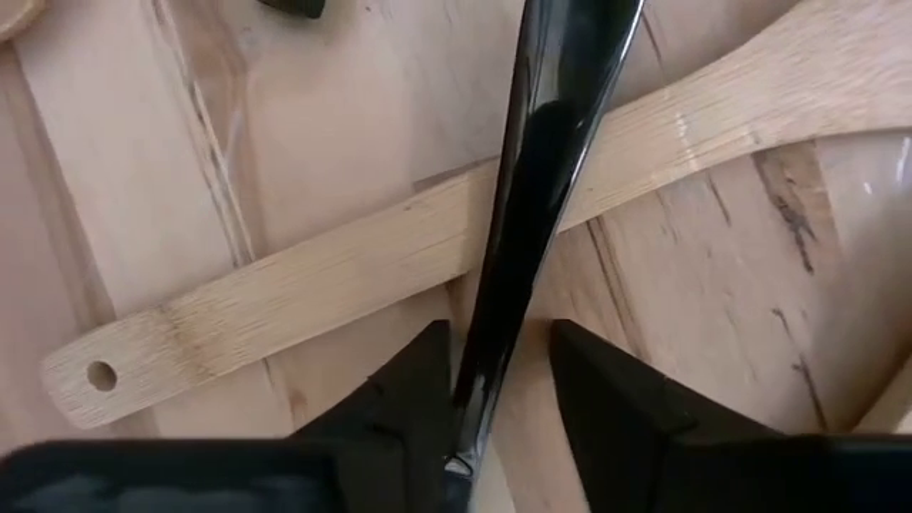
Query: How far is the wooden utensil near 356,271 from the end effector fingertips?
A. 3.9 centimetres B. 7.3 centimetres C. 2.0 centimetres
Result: A. 3.9 centimetres
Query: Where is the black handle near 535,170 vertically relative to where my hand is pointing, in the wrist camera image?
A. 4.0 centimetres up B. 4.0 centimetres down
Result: A. 4.0 centimetres up
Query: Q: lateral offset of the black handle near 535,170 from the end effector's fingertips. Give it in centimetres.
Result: 0.3 centimetres to the right
